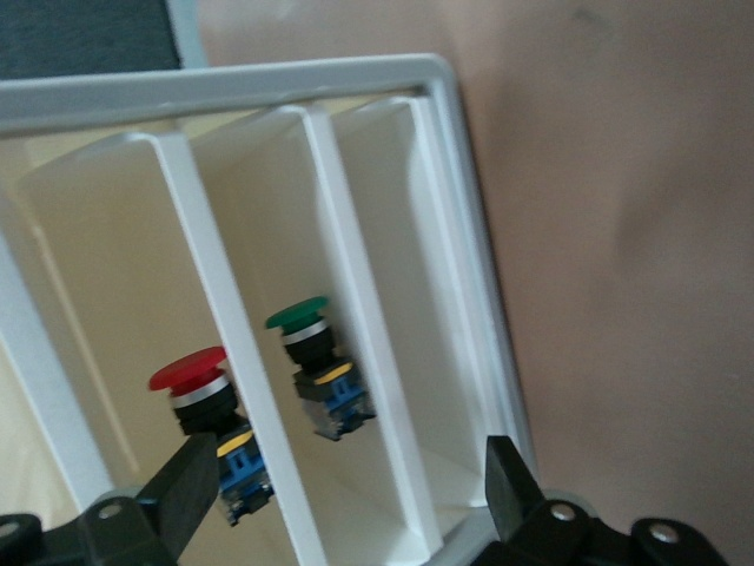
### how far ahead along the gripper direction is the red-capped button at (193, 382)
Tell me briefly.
2.1 inches ahead.

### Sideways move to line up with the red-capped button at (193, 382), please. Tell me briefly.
Around 3.1 inches to the left.

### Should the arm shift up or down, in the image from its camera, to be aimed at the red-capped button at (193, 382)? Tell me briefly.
Up, toward the red-capped button at (193, 382).

